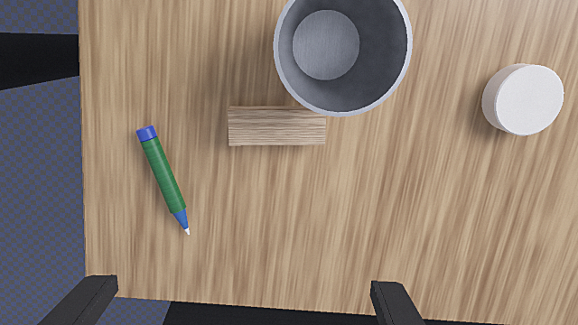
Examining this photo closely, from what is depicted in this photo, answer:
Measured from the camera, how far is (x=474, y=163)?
1.192 ft

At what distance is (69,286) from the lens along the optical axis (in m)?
1.442

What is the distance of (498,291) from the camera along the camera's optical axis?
404 millimetres

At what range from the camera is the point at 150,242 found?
1.218 ft

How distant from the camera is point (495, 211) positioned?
0.378m

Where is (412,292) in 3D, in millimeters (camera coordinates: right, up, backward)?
(121, -128, -400)

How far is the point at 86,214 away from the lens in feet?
1.183

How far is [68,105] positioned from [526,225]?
128.5 cm

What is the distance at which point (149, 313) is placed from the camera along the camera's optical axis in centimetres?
148.9

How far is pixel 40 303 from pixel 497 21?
65.68 inches

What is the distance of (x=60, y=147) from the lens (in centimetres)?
129.7

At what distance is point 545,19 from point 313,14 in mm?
190

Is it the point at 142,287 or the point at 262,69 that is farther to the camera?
the point at 142,287

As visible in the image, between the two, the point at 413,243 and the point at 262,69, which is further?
the point at 413,243

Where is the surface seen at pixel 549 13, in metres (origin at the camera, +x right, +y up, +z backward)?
(0.211, 0.121, -0.329)

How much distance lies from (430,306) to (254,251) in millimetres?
185

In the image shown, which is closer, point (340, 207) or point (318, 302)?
point (340, 207)
